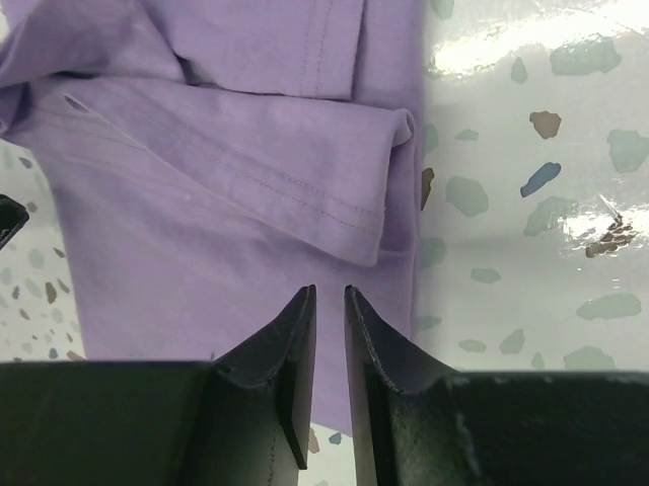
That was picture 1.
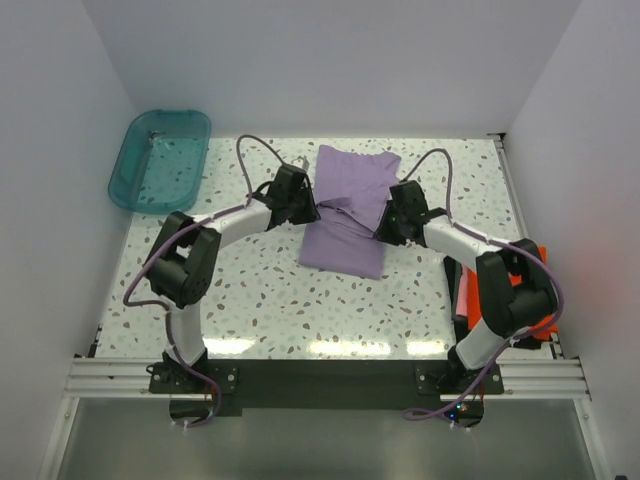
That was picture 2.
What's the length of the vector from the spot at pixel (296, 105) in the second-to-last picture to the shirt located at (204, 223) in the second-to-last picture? 8.0 centimeters.
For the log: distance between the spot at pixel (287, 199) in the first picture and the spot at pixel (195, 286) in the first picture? 9.6 centimeters.
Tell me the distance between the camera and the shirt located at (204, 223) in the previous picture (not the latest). 20.1 centimeters.
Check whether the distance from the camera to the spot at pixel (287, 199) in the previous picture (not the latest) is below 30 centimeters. Yes.
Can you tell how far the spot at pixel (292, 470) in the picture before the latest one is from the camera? 7.3 centimeters.
